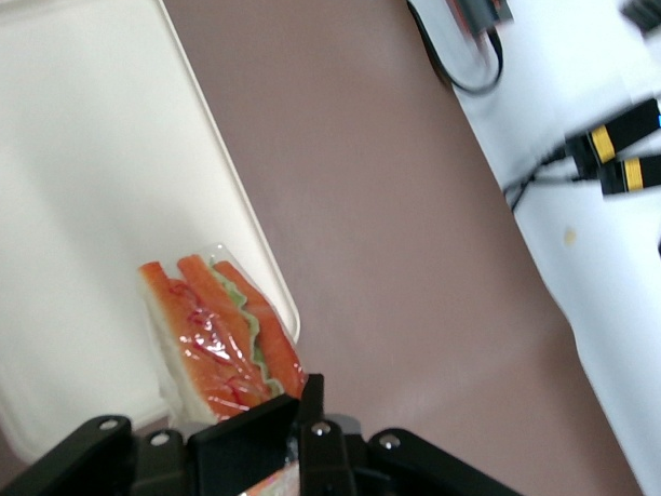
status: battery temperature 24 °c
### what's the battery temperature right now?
24 °c

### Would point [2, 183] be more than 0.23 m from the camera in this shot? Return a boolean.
True

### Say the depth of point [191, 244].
0.389 m.

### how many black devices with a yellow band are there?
two of them

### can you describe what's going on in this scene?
a black gripper is reaching in from the bottom over a clear-wrapped sandwich, which sits at the edge of a pale tray. the tray is on a brownish surface, and off to the right there's a white surface with some black devices and cables.

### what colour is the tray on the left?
the tray is a creamy white.

